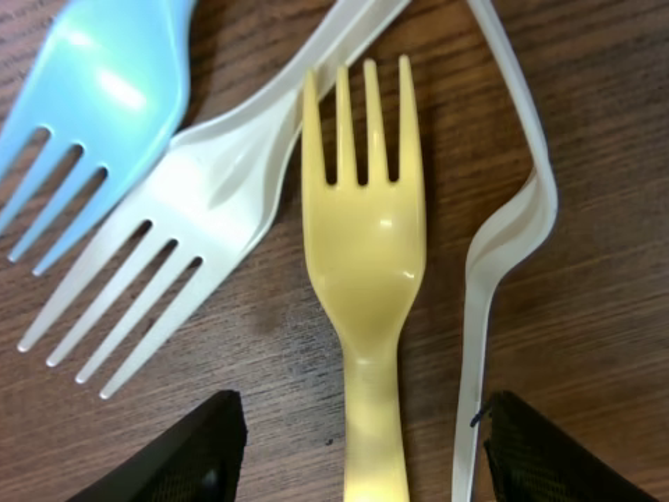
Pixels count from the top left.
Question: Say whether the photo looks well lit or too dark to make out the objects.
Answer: Well lit, objects clearly visible.

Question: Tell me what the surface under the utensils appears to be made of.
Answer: It appears to be made of brown wood with visible grain.

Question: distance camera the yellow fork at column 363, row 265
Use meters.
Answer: The picture puts the yellow fork at column 363, row 265 at a depth of 0.098 m.

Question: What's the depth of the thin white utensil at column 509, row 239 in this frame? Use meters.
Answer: The distance from the camera to the thin white utensil at column 509, row 239 comes out to 0.099 m.

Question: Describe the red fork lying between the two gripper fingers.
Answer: The fork between the gripper fingers is yellow, not red, and its four tines point toward the top of the photo.

